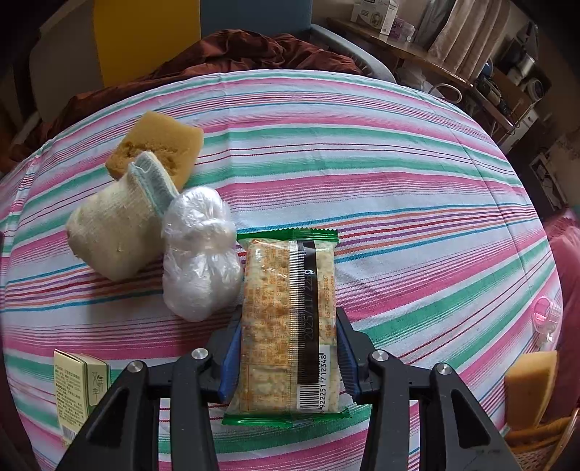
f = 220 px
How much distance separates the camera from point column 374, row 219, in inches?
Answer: 6.1
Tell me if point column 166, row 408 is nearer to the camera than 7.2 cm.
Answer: No
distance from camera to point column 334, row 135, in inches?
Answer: 7.4
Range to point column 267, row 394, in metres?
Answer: 0.082
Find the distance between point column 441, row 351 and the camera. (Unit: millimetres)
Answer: 121
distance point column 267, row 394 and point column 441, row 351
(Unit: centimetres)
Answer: 12.5
